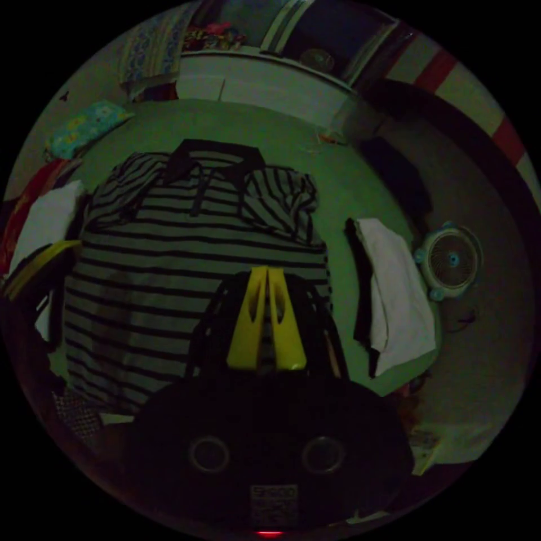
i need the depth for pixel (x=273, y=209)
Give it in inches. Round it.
13 in

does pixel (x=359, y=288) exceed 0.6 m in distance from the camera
no

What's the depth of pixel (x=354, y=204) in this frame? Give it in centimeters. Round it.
53 cm

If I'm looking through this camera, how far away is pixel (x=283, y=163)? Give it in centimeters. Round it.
50 cm

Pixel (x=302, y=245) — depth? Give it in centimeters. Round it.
34 cm

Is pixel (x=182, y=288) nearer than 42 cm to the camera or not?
yes

